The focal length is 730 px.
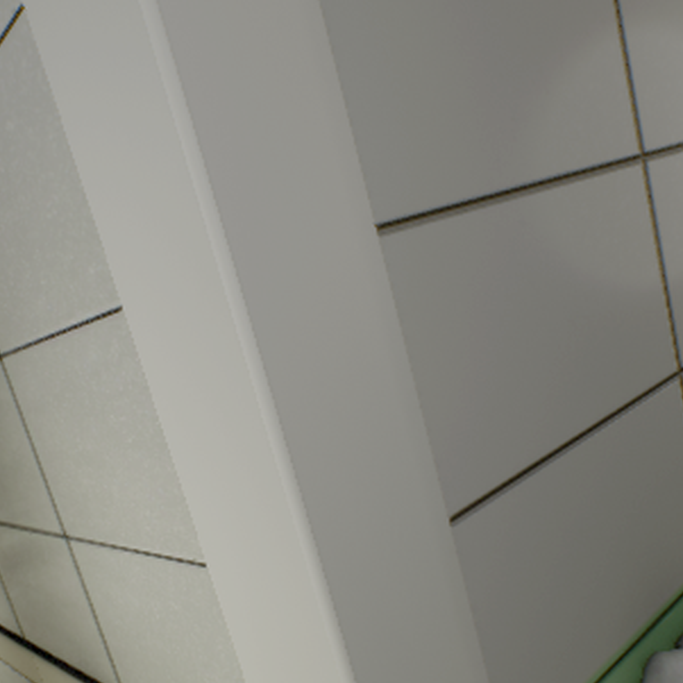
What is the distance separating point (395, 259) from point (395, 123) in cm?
22

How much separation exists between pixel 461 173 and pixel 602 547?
82 cm

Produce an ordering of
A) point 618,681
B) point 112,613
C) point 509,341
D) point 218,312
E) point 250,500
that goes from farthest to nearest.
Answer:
1. point 112,613
2. point 618,681
3. point 509,341
4. point 250,500
5. point 218,312

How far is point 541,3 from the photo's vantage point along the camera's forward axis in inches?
63.3

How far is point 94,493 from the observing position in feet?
5.06

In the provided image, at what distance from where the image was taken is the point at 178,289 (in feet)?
3.43

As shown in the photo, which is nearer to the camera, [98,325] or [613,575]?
[98,325]

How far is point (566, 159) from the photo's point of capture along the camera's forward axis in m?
1.62

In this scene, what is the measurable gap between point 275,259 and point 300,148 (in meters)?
0.17

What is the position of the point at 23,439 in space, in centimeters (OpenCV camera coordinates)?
(-82, 25, 176)

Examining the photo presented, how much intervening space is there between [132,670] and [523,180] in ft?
4.68

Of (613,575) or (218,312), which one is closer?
(218,312)

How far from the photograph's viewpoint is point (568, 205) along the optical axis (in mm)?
1608

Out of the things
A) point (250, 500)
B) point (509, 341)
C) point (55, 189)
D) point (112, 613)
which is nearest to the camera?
point (250, 500)

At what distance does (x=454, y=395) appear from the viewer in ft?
4.26

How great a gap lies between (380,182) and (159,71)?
41 centimetres

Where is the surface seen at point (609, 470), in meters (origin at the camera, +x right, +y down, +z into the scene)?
(0.56, 0.29, 1.62)

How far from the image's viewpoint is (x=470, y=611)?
1.22m

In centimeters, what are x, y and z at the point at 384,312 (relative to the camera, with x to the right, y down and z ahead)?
(6, -4, 116)

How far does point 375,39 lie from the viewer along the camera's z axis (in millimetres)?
1263

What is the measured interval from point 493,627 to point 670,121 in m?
1.29

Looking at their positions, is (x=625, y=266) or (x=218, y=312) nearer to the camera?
(x=218, y=312)

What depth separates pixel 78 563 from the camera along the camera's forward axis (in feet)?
5.72
